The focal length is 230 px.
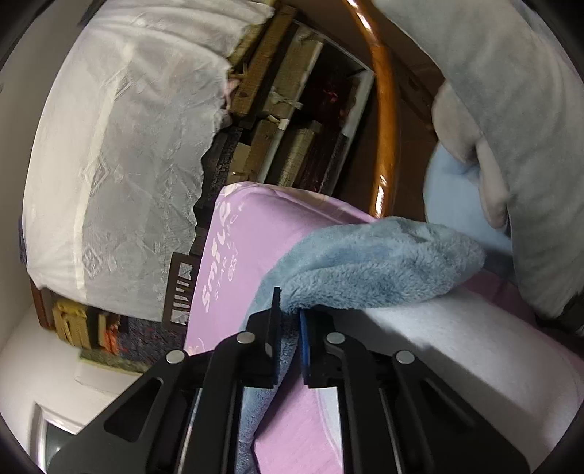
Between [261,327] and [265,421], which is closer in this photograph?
[261,327]

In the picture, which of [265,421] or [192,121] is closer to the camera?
[265,421]

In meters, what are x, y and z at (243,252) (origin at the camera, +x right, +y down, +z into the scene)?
(-0.059, 0.017, 0.296)

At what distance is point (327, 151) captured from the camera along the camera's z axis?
1127 millimetres

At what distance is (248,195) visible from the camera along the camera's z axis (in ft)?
1.173

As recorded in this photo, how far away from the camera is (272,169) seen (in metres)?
1.099

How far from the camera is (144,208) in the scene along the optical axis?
2.889 ft

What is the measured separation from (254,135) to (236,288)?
3.027 feet

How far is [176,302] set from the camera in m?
0.896

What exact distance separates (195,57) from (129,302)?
1.268 m

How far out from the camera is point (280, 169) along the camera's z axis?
1.110 metres

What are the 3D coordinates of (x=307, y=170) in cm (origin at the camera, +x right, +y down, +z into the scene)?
(10.1, -35.8, 112.9)

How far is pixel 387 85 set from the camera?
240mm

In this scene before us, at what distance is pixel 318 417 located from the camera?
0.105 meters

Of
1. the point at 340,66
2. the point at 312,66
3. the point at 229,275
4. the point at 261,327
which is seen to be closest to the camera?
the point at 261,327

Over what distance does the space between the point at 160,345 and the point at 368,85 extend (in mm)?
2215

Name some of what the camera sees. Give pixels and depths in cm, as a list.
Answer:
- curved wooden rail [383,109]: 25.8 cm

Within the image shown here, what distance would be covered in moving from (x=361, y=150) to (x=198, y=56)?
97.8cm
